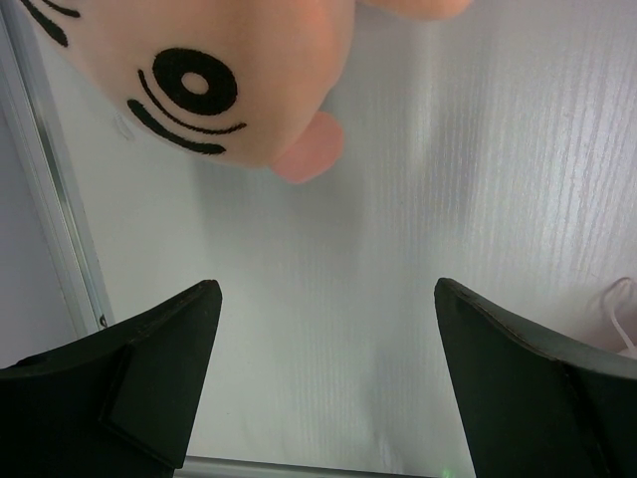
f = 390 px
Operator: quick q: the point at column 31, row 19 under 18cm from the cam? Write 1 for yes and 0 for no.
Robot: 1
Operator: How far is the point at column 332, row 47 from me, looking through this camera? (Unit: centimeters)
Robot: About 11.9cm from the camera.
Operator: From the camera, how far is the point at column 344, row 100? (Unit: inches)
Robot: I'd say 7.2in.
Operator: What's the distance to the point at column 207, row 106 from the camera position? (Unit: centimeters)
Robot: 11.6cm.
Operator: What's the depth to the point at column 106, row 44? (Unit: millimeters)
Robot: 106mm, roughly.
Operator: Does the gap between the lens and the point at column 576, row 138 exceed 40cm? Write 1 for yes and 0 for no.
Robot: 0
